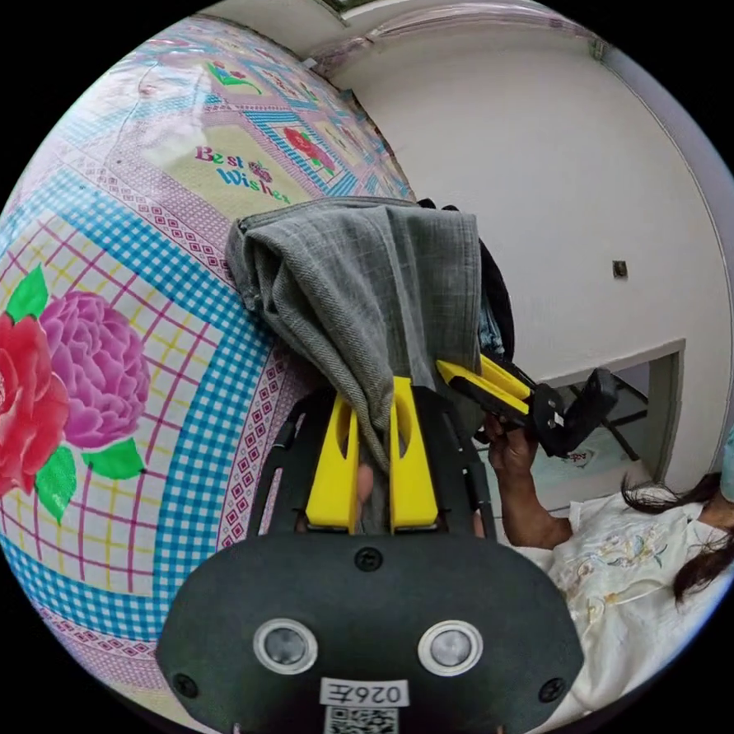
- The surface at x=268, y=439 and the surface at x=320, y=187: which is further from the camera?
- the surface at x=320, y=187
